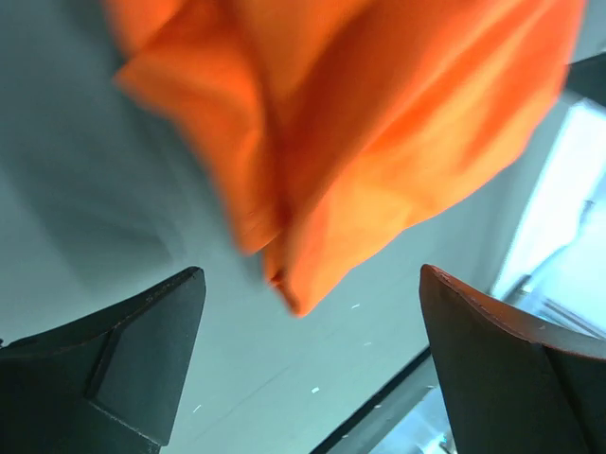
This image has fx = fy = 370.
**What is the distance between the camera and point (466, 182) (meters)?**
0.191 meters

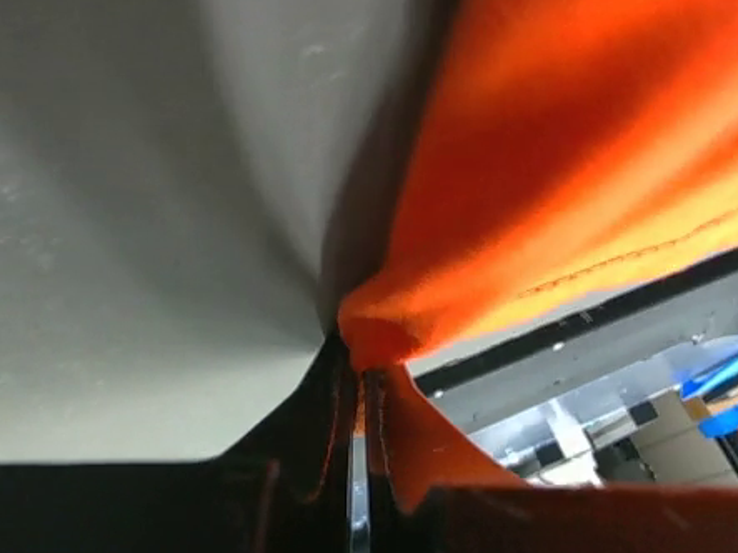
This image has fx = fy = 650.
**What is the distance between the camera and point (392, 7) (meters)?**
0.065 meters

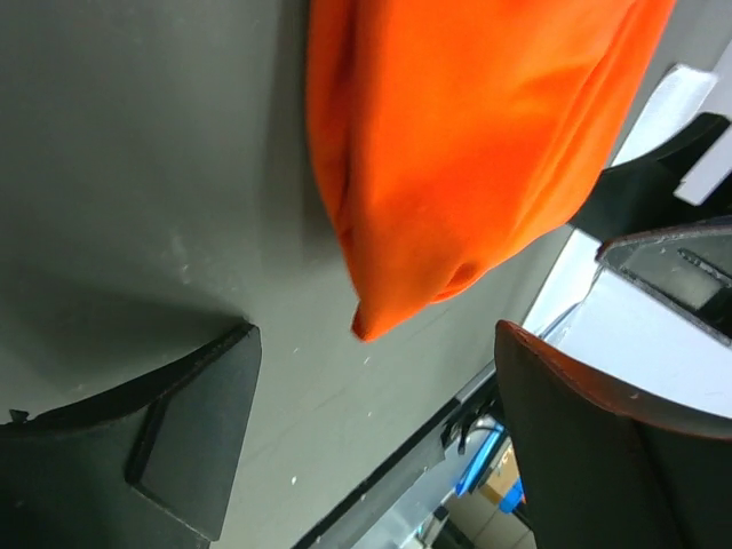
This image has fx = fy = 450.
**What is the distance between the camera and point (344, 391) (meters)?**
0.242 meters

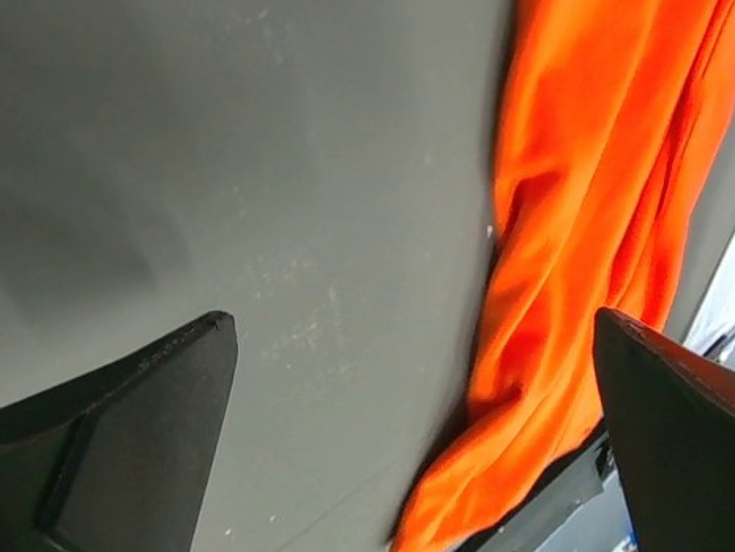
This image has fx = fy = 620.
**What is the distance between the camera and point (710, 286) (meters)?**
0.504 meters

